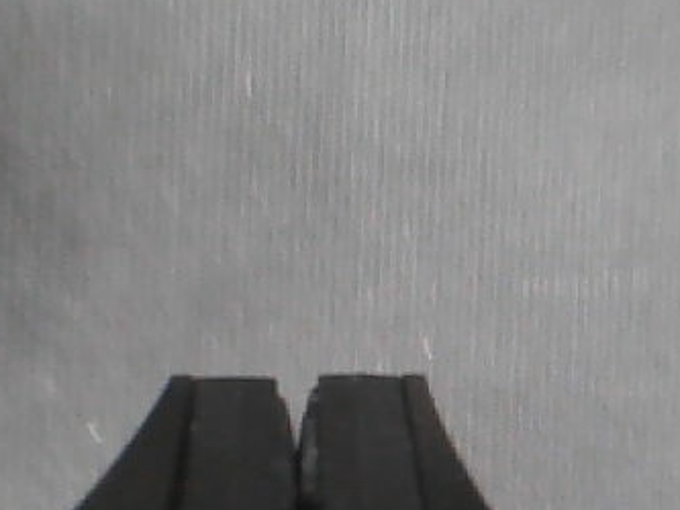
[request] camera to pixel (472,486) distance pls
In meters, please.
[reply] 0.094 m
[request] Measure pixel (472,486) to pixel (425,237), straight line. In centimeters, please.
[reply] 14.4 cm
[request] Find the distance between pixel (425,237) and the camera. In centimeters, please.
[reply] 23.6 cm
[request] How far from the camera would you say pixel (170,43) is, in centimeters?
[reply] 21.5 cm
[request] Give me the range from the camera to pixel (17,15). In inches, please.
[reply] 8.1 in
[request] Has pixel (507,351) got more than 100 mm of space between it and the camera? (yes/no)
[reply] yes
